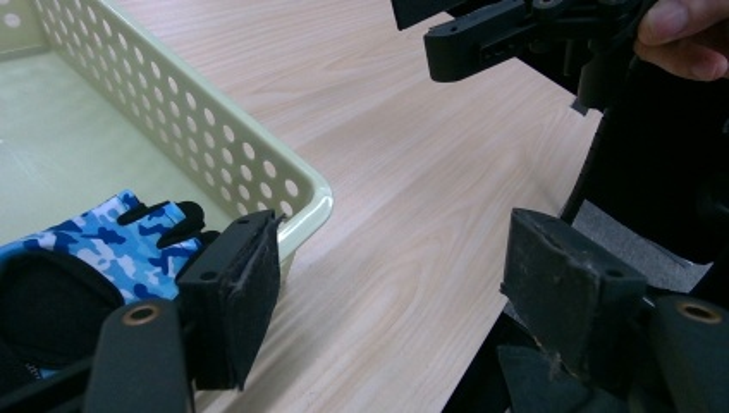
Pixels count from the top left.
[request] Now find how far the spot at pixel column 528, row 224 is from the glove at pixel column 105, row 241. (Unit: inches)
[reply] 7.3 inches
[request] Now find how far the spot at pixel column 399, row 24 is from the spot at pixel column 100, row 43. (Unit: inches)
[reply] 7.2 inches
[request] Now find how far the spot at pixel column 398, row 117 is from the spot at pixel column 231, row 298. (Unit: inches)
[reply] 12.1 inches
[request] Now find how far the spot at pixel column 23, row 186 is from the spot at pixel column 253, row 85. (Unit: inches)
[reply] 7.0 inches
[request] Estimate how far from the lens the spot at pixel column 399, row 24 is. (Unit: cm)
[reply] 20.0 centimeters
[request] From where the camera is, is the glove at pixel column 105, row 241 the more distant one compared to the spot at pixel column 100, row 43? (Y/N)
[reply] N
